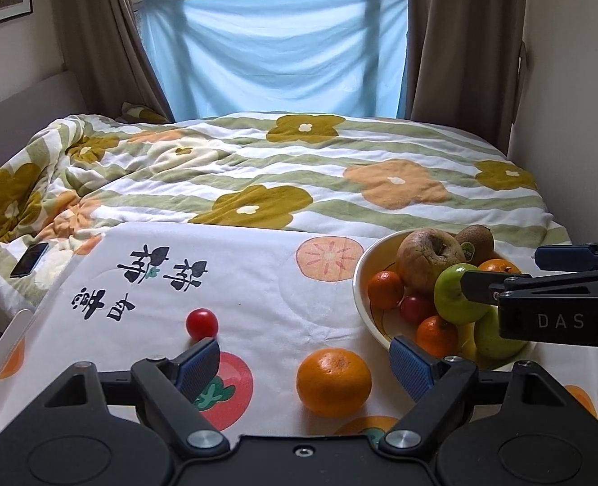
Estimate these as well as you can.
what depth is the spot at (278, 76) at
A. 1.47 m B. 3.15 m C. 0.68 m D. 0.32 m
A. 1.47 m
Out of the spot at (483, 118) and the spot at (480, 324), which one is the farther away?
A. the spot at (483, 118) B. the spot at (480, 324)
A. the spot at (483, 118)
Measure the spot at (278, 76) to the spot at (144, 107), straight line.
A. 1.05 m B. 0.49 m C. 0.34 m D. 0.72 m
D. 0.72 m
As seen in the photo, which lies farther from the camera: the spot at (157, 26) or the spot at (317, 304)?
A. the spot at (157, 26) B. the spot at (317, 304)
A. the spot at (157, 26)
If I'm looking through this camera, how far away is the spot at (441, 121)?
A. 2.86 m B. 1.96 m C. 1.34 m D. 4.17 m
C. 1.34 m
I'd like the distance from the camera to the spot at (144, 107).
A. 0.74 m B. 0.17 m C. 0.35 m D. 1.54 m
D. 1.54 m
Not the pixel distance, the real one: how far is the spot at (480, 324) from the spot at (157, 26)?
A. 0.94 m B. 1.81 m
B. 1.81 m
